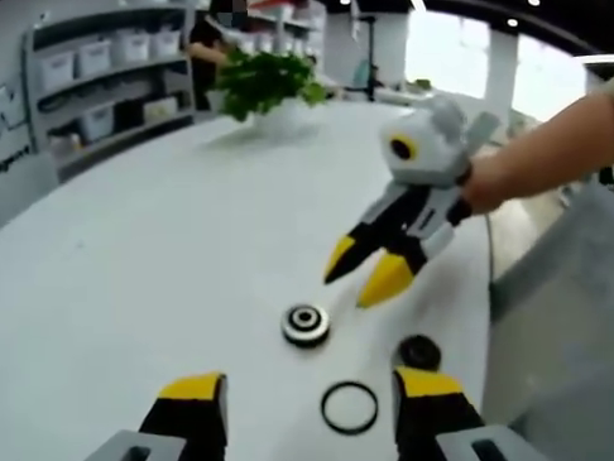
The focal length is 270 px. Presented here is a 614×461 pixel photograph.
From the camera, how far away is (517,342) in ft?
0.669

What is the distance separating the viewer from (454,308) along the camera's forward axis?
24.9 cm

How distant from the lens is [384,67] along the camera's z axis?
4.374 meters

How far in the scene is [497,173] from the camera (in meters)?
0.220

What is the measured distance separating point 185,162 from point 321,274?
1.822ft

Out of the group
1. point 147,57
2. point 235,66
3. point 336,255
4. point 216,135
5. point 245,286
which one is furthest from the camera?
point 147,57

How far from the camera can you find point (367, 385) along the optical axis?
0.612ft

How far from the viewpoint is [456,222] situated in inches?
8.03

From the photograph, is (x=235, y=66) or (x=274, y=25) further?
(x=274, y=25)

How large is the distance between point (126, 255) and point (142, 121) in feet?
7.154

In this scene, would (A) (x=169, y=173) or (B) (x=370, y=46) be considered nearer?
(A) (x=169, y=173)

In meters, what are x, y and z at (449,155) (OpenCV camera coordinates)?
(0.116, -0.063, 0.193)

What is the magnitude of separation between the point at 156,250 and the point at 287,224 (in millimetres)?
195

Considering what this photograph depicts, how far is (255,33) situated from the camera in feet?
8.554

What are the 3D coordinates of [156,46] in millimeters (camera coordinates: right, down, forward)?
(-1188, -1507, 1524)

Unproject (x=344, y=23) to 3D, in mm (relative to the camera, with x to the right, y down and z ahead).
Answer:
(722, -4060, 4067)

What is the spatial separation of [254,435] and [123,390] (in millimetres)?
128

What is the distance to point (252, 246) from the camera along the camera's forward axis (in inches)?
13.50

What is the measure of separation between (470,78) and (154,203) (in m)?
5.407

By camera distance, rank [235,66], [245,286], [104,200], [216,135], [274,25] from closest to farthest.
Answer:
[245,286]
[104,200]
[235,66]
[216,135]
[274,25]

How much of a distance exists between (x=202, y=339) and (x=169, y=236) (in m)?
0.201

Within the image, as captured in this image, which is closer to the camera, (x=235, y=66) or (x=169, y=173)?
(x=169, y=173)

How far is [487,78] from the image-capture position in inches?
139.44
